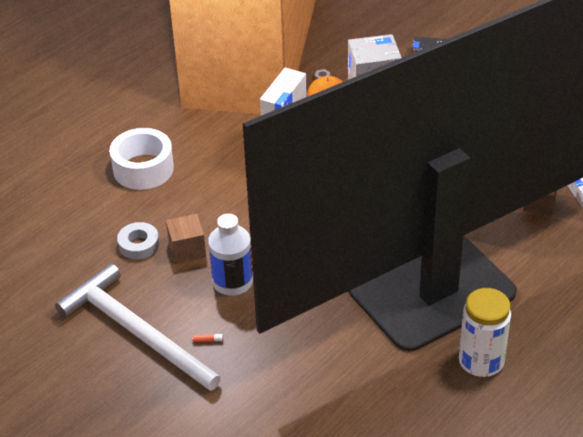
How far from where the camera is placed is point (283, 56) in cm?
221.8

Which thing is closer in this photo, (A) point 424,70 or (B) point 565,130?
(A) point 424,70

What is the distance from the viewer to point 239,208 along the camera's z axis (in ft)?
6.999

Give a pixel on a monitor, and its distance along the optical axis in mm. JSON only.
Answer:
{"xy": [414, 173], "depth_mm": 1784}

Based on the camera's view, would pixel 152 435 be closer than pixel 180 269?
Yes

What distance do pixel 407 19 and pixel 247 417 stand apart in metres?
0.992

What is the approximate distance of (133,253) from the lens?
204.7 cm

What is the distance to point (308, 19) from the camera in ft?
8.126

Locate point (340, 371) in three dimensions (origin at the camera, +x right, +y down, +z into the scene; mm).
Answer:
(71, 222, 1880)

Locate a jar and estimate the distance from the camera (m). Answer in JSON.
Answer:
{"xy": [485, 332], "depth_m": 1.793}

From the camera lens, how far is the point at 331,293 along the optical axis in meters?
1.845

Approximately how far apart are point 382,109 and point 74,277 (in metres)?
0.628

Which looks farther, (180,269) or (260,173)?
(180,269)

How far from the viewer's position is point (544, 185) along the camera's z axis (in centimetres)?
197.8

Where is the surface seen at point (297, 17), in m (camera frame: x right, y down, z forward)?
(0.011, -0.360, 2.326)

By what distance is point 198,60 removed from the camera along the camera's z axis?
2.247 metres

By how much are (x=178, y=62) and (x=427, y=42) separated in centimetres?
46.8

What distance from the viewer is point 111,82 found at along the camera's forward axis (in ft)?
7.831

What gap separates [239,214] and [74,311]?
32.2 centimetres
